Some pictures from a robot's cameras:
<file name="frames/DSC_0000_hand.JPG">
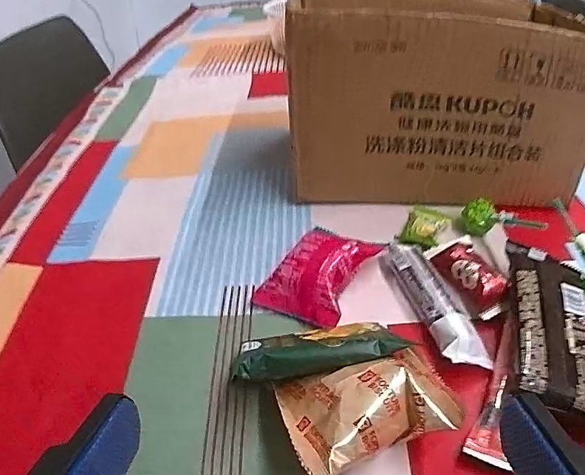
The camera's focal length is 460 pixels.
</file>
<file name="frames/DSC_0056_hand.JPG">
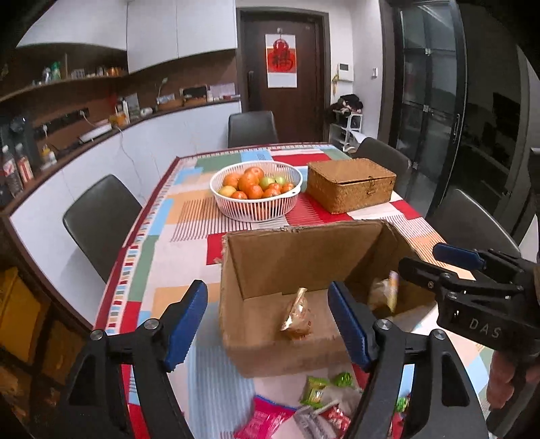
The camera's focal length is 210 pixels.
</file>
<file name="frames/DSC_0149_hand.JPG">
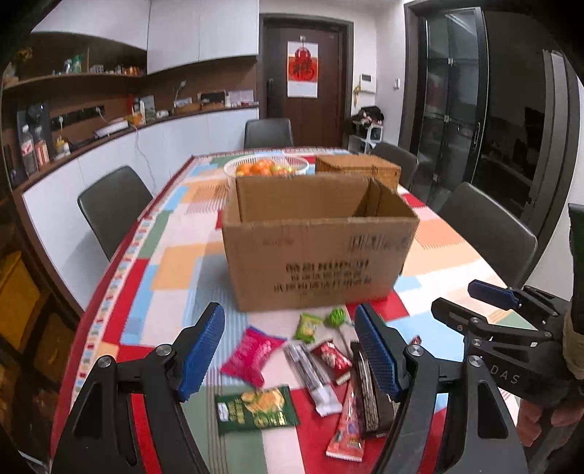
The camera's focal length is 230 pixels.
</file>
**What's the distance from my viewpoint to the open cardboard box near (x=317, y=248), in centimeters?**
24 centimetres

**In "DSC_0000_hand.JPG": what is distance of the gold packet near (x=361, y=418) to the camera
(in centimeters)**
17 centimetres

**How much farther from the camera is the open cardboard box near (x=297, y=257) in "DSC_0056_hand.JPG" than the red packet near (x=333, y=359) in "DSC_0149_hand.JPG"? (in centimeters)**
5 centimetres

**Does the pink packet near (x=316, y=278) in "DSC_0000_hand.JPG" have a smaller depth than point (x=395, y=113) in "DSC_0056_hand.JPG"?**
yes

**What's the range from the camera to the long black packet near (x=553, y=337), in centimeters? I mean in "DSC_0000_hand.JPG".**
20 centimetres

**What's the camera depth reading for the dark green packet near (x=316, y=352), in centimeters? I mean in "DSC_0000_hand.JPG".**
20 centimetres

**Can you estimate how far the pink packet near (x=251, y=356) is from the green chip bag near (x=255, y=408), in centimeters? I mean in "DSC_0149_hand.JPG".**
6 centimetres

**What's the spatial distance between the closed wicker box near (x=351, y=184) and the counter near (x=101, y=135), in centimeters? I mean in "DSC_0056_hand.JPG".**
141 centimetres

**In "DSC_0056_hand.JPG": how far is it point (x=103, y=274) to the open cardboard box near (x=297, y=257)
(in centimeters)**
70 centimetres

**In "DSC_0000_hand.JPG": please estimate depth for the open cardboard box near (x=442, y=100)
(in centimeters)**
28 centimetres

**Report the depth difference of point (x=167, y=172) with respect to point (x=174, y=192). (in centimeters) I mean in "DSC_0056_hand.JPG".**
18 centimetres

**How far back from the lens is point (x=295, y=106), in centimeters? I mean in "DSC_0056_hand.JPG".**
208 centimetres

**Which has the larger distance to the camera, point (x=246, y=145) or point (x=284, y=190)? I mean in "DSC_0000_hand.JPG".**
point (x=246, y=145)

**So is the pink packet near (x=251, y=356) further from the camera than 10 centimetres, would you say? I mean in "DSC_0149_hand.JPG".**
yes

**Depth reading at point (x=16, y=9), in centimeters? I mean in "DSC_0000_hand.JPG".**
103 centimetres

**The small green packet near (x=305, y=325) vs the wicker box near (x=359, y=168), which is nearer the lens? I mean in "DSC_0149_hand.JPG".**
the small green packet

